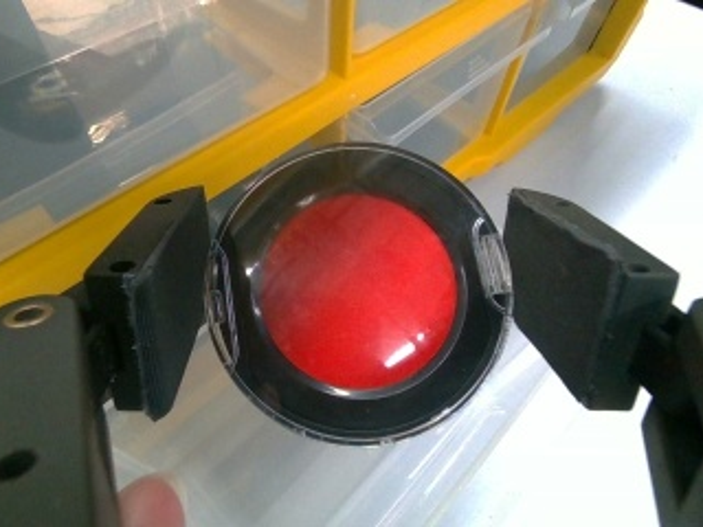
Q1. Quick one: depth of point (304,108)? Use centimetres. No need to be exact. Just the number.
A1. 14

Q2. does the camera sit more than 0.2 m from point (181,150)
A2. no

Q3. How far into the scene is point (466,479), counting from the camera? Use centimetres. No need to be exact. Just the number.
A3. 20

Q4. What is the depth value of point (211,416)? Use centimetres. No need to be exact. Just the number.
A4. 20

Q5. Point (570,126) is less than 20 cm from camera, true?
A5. no

